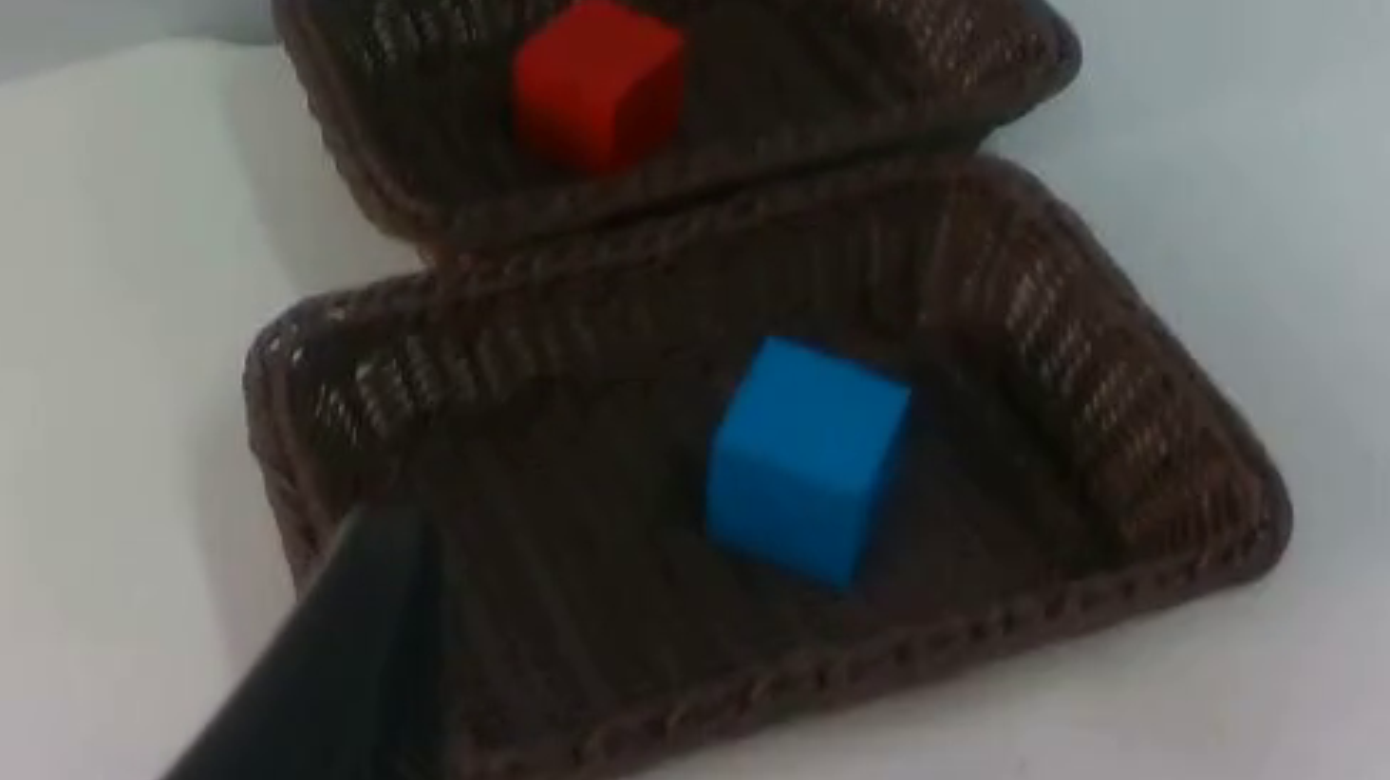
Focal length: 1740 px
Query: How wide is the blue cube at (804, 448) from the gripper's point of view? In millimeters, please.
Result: Something like 51 mm.
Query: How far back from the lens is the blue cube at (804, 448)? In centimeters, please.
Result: That's 54 cm.
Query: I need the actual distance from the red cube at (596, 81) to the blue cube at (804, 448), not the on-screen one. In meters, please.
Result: approx 0.18 m
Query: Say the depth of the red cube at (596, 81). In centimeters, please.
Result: Close to 67 cm.
